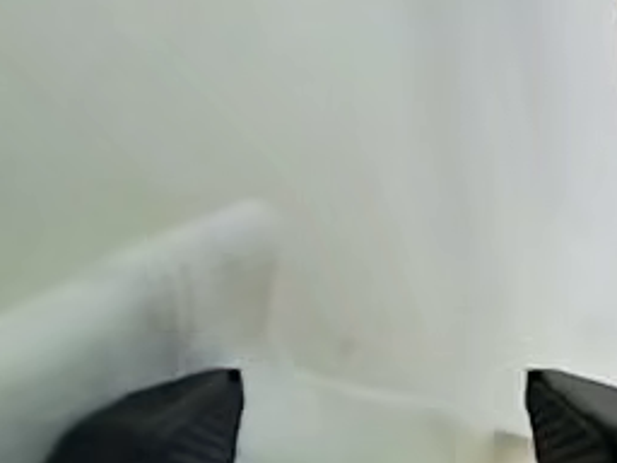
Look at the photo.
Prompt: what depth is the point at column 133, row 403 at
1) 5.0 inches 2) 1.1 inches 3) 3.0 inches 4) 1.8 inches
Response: 3)

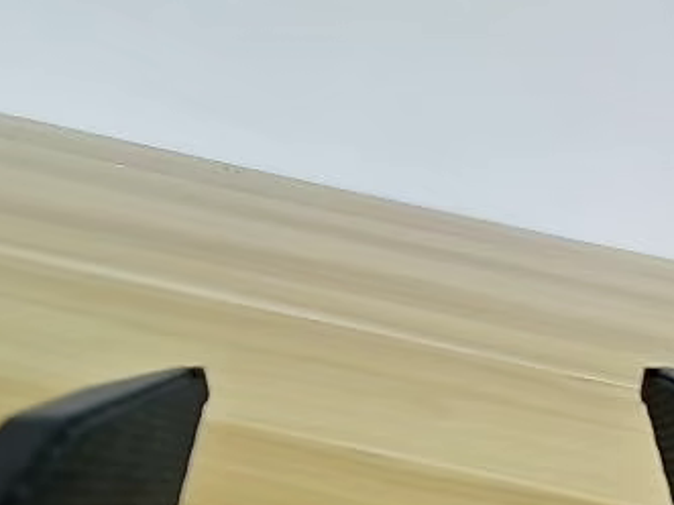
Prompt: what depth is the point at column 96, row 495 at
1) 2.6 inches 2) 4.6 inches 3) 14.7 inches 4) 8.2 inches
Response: 1)

